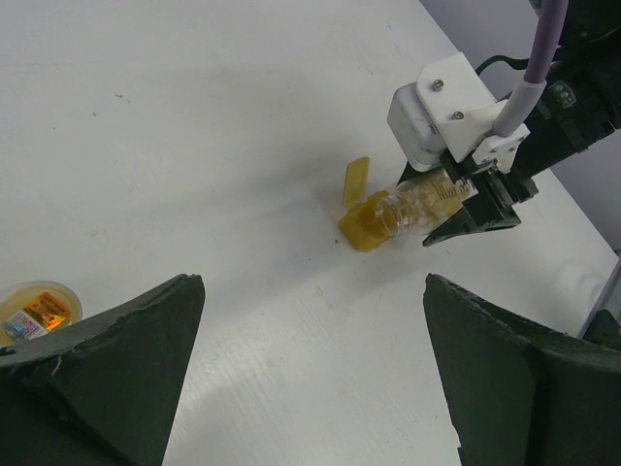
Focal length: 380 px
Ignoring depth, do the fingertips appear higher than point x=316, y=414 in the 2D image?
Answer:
yes
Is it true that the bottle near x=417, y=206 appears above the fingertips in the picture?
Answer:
yes
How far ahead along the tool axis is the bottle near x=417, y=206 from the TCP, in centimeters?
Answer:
14.0 cm
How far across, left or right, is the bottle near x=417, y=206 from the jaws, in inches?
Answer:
3.4 in to the right
